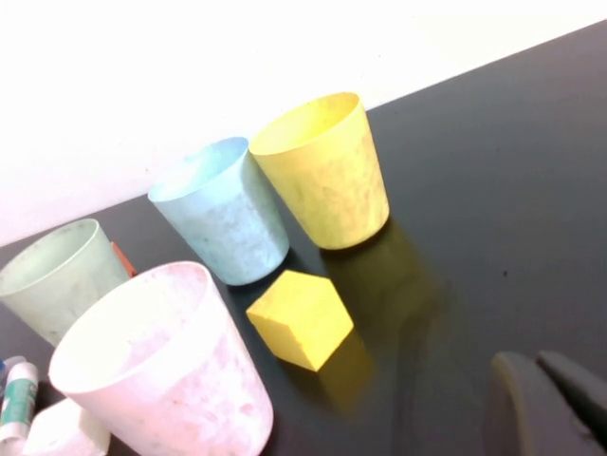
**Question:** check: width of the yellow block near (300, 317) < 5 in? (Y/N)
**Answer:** Y

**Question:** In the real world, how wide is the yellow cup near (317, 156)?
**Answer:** It measures about 6.7 cm.

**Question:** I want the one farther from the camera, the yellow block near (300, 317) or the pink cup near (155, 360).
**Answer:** Farther: the yellow block

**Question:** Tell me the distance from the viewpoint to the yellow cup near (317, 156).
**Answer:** Looks like 34.1 cm.

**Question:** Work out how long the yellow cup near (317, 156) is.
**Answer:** I'd say 10.6 cm.

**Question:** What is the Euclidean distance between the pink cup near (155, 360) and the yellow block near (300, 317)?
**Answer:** Close to 9.5 cm.

